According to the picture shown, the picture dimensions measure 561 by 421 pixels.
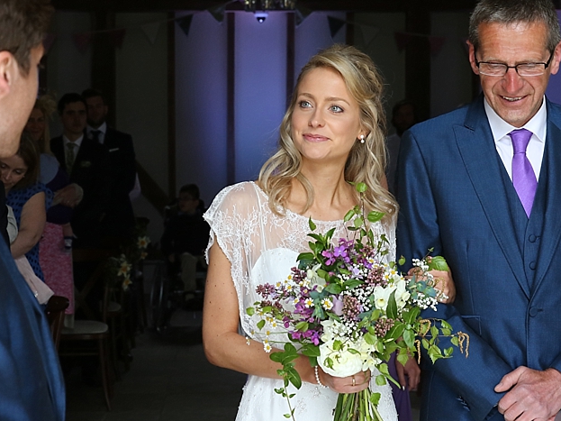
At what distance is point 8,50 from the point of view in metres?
1.28

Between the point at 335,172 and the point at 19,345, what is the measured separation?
4.62 ft

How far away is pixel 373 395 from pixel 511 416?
13.8 inches

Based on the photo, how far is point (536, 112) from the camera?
236 cm

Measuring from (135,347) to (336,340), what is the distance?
582 centimetres

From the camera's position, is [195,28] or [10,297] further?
[195,28]

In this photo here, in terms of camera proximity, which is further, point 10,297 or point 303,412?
point 303,412

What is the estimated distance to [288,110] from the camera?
2.56 metres

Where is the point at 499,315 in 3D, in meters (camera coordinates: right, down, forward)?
(0.55, 0.27, 2.29)

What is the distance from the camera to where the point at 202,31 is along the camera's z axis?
1183 cm

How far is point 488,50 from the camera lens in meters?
2.27

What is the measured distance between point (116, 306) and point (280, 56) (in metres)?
6.51

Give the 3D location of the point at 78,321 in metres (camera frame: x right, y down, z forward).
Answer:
(-1.31, 0.72, 5.72)

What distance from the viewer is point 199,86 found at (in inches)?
471

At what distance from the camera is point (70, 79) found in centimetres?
1160

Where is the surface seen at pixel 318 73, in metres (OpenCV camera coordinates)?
(0.10, -0.37, 2.43)

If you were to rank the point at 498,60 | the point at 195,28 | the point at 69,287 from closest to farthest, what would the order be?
the point at 498,60 < the point at 69,287 < the point at 195,28

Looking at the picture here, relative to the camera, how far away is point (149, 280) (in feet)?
36.0

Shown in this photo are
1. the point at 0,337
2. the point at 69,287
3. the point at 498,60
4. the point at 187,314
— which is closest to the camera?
the point at 0,337

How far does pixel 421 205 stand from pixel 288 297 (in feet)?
1.63

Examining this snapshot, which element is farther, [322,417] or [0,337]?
[322,417]

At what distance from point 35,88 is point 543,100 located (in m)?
1.47

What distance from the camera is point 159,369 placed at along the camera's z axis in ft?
22.2
